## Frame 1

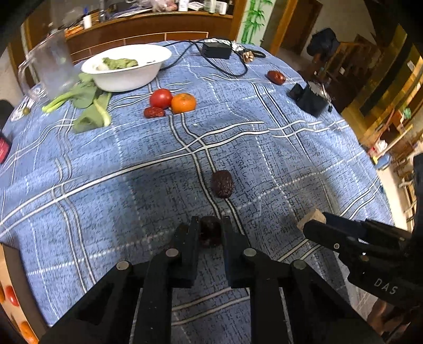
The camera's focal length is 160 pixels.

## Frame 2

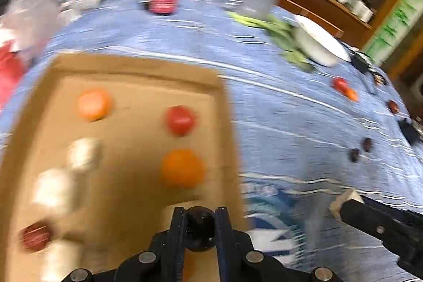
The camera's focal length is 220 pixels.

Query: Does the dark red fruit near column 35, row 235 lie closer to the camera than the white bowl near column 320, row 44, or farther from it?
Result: Closer.
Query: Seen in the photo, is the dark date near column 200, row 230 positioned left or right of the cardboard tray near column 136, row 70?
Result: Right.
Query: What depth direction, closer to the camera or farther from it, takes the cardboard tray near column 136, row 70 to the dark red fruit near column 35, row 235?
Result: Closer.
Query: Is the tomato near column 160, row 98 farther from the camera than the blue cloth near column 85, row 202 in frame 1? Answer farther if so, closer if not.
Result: Farther.
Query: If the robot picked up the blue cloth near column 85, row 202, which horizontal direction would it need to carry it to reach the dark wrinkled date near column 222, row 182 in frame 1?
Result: Right.
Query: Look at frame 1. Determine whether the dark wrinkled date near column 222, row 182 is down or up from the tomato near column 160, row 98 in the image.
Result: Down.
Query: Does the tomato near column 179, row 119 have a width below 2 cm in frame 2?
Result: No.
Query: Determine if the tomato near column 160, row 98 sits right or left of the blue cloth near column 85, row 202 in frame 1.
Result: Right.
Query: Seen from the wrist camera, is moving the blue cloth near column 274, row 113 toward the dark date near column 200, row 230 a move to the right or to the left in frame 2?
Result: Left.
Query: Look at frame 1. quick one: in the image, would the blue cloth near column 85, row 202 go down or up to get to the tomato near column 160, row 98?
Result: Up.
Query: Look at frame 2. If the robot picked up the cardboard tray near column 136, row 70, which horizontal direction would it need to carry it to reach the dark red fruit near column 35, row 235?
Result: Left.
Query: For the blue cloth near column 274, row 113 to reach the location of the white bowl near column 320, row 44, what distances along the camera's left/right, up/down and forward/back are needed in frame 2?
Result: 13.3 cm to the right, 16.0 cm up, 6.4 cm forward.
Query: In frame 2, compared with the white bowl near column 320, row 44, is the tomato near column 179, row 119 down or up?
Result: Down.
